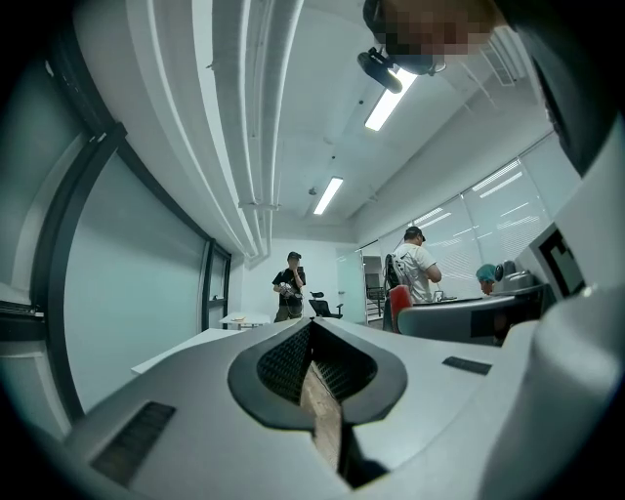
Measured from the camera, pixel x=280, y=186 is 3.11 m away.
The distance of pixel x=229, y=257 from pixel x=280, y=186 is about 1.85 m.
Measured point to point, pixel x=371, y=174 and pixel x=290, y=234 are 2.62 m apart.
Comparing pixel x=371, y=174 with pixel x=294, y=204, the nearer to the camera is pixel x=371, y=174.
From the camera, pixel x=290, y=234 is more distant than pixel x=376, y=184 by 0.97 m.
